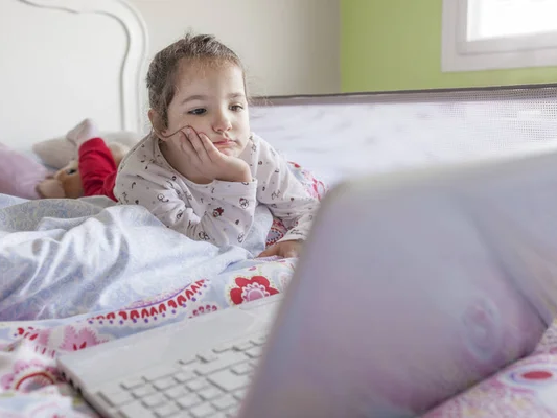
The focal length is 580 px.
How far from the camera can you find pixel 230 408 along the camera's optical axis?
39 cm

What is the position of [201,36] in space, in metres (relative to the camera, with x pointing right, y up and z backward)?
(-0.15, 0.34, -1.13)

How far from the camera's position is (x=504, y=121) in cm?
91

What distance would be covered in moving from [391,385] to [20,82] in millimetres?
1936

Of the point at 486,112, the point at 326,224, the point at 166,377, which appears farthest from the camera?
the point at 486,112

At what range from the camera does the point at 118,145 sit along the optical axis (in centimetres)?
158

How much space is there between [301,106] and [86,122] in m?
0.62

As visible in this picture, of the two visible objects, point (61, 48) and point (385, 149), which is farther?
point (61, 48)

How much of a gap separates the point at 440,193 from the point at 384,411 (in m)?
0.13

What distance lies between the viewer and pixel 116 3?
2.07m

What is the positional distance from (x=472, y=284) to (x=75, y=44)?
77.9 inches

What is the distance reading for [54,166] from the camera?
5.46 ft

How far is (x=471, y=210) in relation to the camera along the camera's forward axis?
0.97 ft

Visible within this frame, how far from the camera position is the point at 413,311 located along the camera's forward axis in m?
0.29

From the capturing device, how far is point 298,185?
1.21 meters

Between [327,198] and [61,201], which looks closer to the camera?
[327,198]

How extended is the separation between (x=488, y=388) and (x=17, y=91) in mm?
1915

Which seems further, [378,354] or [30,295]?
[30,295]

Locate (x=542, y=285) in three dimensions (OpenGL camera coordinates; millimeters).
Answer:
(177, -51, -393)

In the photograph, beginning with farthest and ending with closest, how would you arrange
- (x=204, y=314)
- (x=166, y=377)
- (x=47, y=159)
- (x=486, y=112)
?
(x=47, y=159) > (x=486, y=112) > (x=204, y=314) > (x=166, y=377)

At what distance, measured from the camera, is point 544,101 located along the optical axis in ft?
2.80

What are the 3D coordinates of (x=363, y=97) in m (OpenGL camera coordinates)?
(0.17, 0.23, -1.19)

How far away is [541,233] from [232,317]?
31 cm
